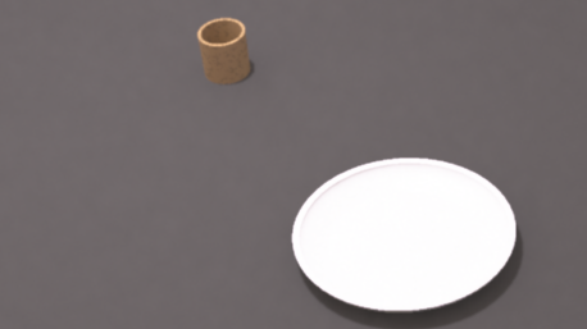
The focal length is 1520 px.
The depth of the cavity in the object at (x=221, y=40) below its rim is 26 mm.
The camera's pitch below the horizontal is 40 deg.
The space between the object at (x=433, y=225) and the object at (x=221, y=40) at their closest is 145 mm.
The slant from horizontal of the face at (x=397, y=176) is 26 deg.
